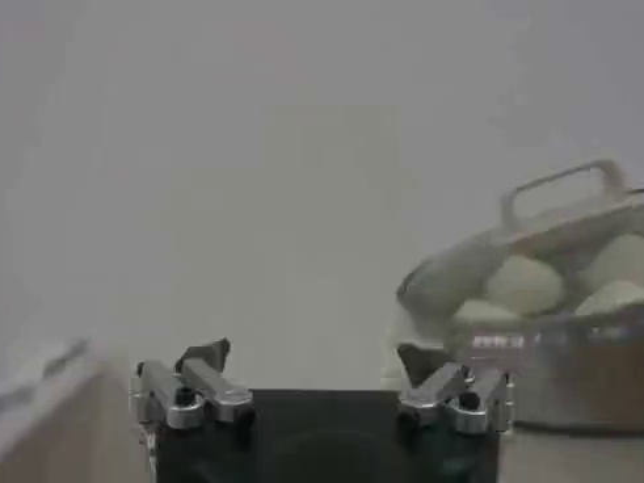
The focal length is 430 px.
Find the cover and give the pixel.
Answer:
(560, 190)

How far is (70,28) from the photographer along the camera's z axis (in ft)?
1.810

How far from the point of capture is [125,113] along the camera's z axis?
566mm

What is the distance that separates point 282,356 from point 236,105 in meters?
0.344

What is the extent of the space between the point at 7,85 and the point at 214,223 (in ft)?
1.113

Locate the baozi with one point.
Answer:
(525,284)

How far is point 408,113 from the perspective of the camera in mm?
555

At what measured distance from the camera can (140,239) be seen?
58.9cm

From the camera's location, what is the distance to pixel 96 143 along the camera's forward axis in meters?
0.573

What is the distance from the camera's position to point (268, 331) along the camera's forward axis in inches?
23.53

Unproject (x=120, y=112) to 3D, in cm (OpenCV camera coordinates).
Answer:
(-27.1, -17.3, 56.6)

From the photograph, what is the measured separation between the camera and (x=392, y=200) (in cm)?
57.2

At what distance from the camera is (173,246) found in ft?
1.935

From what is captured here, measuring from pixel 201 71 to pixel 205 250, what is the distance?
235 millimetres

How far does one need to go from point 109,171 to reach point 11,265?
0.206m

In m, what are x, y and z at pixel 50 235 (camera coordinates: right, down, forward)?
(-0.386, -0.009, 0.591)
